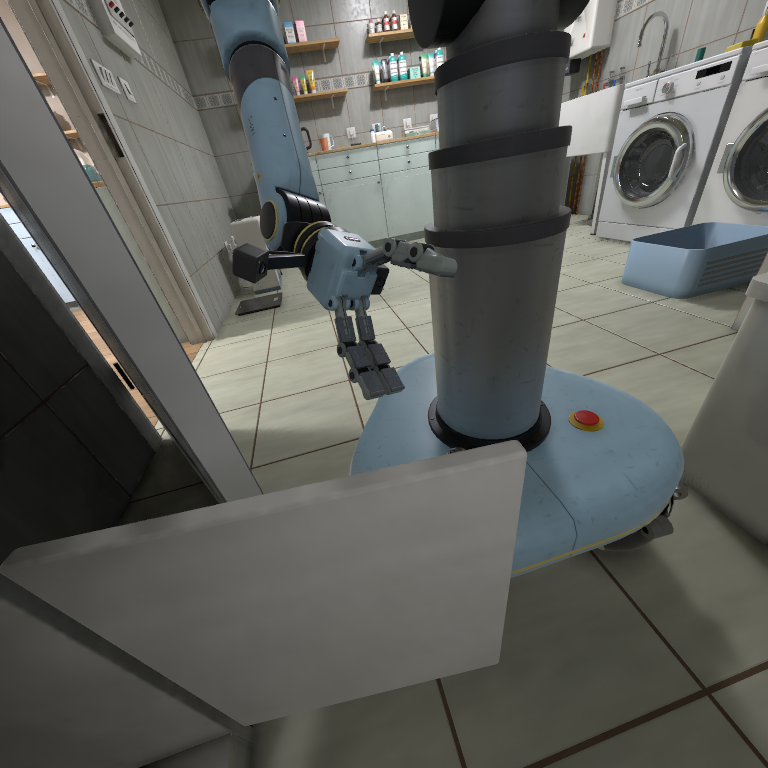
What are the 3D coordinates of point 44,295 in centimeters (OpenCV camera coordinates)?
(-80.1, -20.9, 75.4)

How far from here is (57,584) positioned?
20.5 centimetres

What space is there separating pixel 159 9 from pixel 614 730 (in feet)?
14.24

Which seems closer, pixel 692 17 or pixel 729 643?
pixel 729 643

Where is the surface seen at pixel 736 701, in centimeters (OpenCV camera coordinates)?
(45.2, 40.7, 41.0)

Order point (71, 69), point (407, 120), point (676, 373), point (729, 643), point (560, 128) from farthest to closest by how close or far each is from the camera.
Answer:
point (407, 120)
point (71, 69)
point (676, 373)
point (729, 643)
point (560, 128)

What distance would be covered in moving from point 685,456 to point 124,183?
2096 millimetres

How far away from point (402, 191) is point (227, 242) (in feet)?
5.46

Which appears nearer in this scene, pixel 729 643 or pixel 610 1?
pixel 729 643

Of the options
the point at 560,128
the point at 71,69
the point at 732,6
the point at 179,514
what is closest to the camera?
the point at 179,514

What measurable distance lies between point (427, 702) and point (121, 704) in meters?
0.37

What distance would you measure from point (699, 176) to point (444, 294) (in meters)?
2.23

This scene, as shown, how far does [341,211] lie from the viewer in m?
3.01

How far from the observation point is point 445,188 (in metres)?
0.34

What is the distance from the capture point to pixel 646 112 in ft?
5.96

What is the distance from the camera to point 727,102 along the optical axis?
1.49 metres

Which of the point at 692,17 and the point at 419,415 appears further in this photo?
the point at 692,17

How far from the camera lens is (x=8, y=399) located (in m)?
0.62

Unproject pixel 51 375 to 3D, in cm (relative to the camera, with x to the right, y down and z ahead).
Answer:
(-75.2, -1.9, 72.2)

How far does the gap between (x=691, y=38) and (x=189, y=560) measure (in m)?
3.60

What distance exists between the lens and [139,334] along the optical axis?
257 mm

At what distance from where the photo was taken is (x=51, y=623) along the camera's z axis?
0.753ft

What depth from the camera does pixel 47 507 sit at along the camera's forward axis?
638 mm
